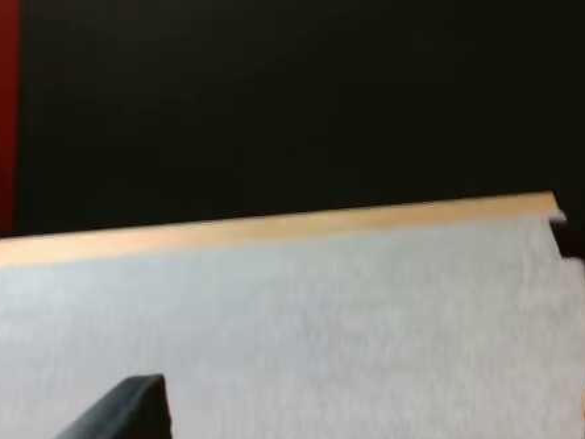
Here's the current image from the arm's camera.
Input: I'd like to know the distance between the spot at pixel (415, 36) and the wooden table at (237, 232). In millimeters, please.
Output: 583
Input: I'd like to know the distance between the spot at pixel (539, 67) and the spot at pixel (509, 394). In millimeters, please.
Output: 830
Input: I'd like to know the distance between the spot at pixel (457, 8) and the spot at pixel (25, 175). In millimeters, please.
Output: 835
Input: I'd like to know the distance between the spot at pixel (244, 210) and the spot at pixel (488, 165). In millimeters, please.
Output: 445
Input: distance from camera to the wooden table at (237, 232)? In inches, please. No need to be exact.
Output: 36
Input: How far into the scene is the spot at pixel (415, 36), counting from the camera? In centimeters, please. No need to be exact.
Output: 132
